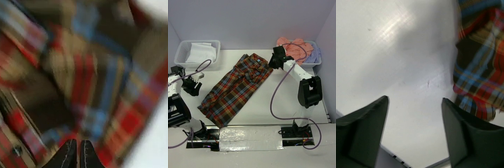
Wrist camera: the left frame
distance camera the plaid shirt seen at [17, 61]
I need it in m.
0.273 m

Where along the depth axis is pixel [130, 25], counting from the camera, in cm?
24.1 cm

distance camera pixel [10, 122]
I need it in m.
0.300 m

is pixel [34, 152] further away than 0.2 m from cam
yes

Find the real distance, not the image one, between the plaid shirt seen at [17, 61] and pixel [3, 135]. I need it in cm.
8.4 cm

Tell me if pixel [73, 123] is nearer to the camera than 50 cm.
yes

